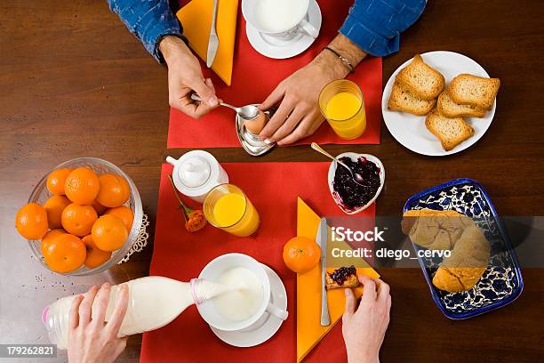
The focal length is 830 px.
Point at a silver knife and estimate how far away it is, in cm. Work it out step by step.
Position in the image: (324, 271)
Edges: (323, 218), (324, 326)
Size in the image = √((324 − 323)² + (326 − 218)²) = 108 px
Physical size ≈ 18.9 cm
Depth = focal length × physical size / size in the image = 830 × 18.9 / 108 = 145.2 cm
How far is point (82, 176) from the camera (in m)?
1.411
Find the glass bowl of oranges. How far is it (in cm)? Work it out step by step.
Position in the image: (82, 217)
Edges: (31, 249), (133, 183)
Size in the image = √((133 − 31)² + (249 − 183)²) = 121 px
Physical size ≈ 20.7 cm
Depth = focal length × physical size / size in the image = 830 × 20.7 / 121 = 142.0 cm
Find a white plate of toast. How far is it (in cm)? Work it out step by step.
Position in the image: (439, 103)
Edges: (383, 116), (498, 89)
Size in the image = √((498 − 383)² + (116 − 89)²) = 118 px
Physical size ≈ 20.8 cm
Depth = focal length × physical size / size in the image = 830 × 20.8 / 118 = 146.3 cm
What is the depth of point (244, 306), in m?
1.391
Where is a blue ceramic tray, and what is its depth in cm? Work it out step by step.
Position in the image: (500, 259)
Edges: (452, 181), (489, 310)
Size in the image = √((489 − 452)² + (310 − 181)²) = 134 px
Physical size ≈ 22.6 cm
Depth = focal length × physical size / size in the image = 830 × 22.6 / 134 = 140.0 cm
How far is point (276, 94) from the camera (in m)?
1.522
